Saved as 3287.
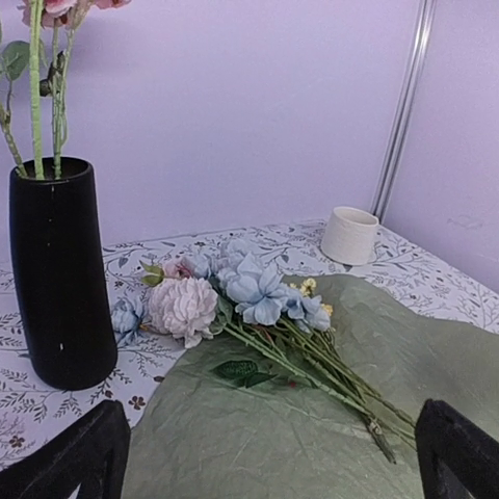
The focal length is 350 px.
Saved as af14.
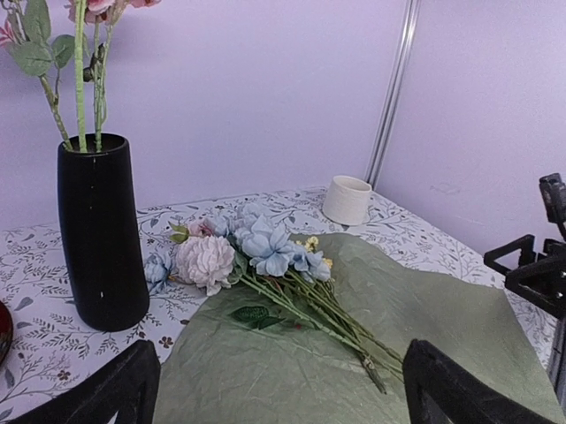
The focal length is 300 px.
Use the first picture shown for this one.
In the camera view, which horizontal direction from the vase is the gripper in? right
